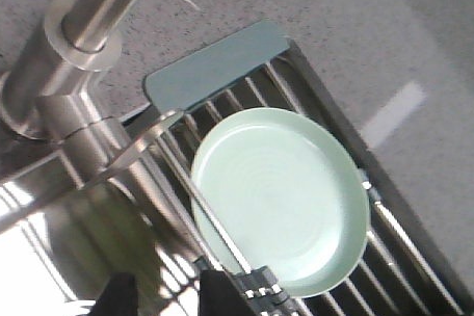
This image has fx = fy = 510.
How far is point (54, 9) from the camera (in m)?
0.243
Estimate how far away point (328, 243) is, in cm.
48.5
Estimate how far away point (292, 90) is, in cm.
51.7
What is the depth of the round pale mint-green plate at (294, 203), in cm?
45.6
